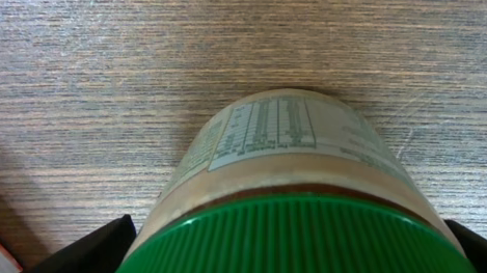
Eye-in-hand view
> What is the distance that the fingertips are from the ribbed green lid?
4.4 centimetres
